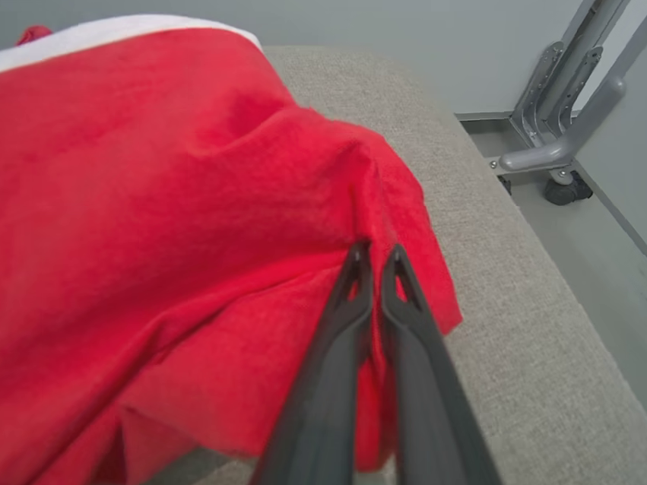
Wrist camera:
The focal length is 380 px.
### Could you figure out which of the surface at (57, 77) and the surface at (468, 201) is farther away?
surface at (468, 201)

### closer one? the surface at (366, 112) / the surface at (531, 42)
surface at (366, 112)

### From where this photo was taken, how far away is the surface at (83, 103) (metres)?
0.122

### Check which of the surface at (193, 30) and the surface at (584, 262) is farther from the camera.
surface at (584, 262)

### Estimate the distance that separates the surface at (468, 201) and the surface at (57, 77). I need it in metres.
0.210

